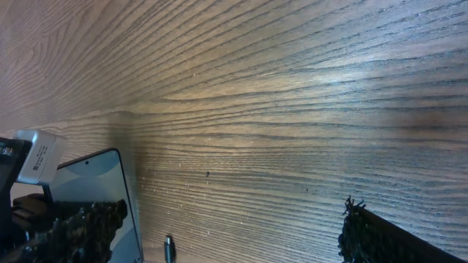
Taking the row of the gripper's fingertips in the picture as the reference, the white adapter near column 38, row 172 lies above it.
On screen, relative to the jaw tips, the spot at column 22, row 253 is lower.
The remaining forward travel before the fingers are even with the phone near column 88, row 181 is 115 millimetres.
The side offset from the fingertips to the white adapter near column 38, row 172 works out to 155 millimetres left.
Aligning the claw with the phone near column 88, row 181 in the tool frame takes 140 millimetres left and 69 millimetres down.
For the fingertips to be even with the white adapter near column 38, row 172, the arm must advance 84 millimetres.
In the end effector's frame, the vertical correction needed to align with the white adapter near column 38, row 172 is 37 millimetres down.
